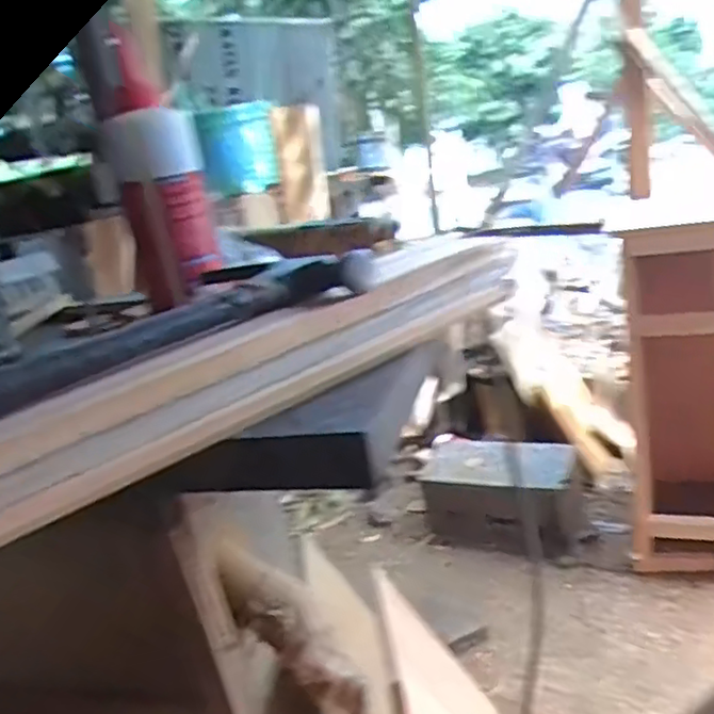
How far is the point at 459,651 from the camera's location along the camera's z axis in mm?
1424

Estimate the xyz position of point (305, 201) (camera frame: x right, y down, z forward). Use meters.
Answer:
(-0.163, -0.489, 2.260)

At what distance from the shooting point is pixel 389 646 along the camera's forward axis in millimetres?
935

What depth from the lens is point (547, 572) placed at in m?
1.67

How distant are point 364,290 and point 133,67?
7.732 ft

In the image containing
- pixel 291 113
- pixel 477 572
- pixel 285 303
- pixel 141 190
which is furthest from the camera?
pixel 291 113

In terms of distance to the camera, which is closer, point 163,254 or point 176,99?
point 163,254

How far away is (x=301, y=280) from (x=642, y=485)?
131.9 cm

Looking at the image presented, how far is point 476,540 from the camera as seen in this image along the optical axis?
1819mm

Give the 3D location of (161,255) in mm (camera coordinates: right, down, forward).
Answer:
(-141, -74, 517)

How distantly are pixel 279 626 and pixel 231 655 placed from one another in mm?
51

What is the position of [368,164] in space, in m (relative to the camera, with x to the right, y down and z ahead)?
(0.037, -0.643, 2.395)

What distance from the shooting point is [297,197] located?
88.94 inches

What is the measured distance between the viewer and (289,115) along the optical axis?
7.260 ft

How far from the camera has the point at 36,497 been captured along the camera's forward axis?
326 mm

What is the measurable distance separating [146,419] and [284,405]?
0.08 m

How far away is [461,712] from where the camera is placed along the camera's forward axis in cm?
103.1

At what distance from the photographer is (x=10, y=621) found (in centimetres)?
97.4

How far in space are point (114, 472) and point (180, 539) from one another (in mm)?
277

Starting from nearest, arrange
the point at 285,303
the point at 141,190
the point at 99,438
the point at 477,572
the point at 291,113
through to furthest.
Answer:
the point at 99,438
the point at 285,303
the point at 141,190
the point at 477,572
the point at 291,113

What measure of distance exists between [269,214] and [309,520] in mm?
984

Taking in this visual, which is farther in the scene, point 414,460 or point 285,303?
point 414,460

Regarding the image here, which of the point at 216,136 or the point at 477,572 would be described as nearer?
the point at 477,572
